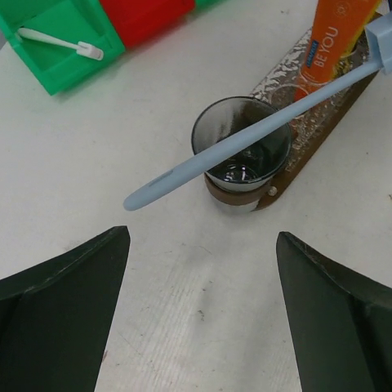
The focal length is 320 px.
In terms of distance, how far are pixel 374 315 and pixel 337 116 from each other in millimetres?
368

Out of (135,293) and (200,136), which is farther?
(135,293)

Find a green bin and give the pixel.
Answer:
[59,57]

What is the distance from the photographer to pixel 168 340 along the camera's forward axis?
13.56 inches

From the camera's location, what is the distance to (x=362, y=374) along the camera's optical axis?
65mm

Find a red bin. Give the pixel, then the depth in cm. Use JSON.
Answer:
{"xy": [144, 16], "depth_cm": 43.7}

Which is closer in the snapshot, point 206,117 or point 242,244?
point 206,117

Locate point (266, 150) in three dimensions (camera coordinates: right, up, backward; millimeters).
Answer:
(68, 43, -305)

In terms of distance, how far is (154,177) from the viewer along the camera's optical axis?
40.9 centimetres

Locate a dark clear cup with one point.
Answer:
(261, 158)

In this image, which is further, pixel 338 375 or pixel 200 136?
pixel 200 136

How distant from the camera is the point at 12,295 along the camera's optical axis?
7.4 centimetres

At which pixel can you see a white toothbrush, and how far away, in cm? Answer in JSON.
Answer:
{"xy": [59, 39], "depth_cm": 44.4}

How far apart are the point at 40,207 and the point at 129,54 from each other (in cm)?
25.2

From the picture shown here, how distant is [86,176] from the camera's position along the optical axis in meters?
0.418

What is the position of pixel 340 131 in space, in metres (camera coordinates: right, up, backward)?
(0.186, 0.083, -0.405)

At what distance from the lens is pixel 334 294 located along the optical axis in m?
0.078

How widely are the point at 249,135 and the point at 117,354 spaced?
0.965 ft

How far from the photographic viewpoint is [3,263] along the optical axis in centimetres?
39.0

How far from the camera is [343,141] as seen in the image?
15.76 inches

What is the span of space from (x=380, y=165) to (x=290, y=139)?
20.0 cm
